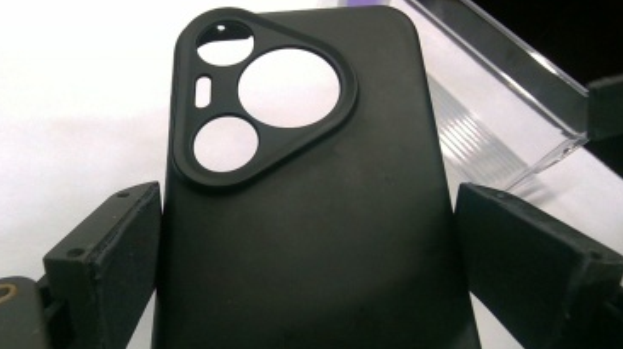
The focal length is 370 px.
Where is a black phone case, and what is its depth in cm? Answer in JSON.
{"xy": [315, 308], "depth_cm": 8.5}
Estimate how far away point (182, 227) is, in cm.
9.2
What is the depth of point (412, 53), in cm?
10.4
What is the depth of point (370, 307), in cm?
8.4
